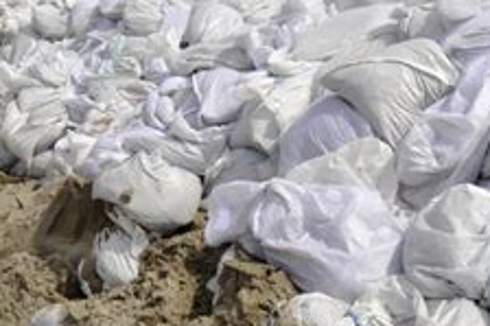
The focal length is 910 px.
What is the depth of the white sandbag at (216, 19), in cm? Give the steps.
Endpoints: (184, 29), (244, 21)
True size ≈ 35.2 cm
Apparent size = sqrt((244 - 184)^2 + (29 - 21)^2) = 61 px
Depth = focal length * true size / apparent size = 910 * 35.2 / 61 = 525.1 cm
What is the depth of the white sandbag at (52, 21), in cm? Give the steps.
Endpoints: (31, 21), (68, 21)
True size ≈ 28.5 cm
Apparent size = 68 - 31 = 37 px
Depth = focal length * true size / apparent size = 910 * 28.5 / 37 = 700.9 cm
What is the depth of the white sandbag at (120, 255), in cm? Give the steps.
Endpoints: (111, 212), (111, 290)
True size ≈ 29.2 cm
Apparent size = 290 - 212 = 78 px
Depth = focal length * true size / apparent size = 910 * 29.2 / 78 = 340.7 cm
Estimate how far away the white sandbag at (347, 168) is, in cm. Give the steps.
Endpoints: (283, 175), (395, 199)
True size ≈ 38.4 cm
Apparent size = sqrt((395 - 283)^2 + (199 - 175)^2) = 115 px
Depth = focal length * true size / apparent size = 910 * 38.4 / 115 = 303.9 cm
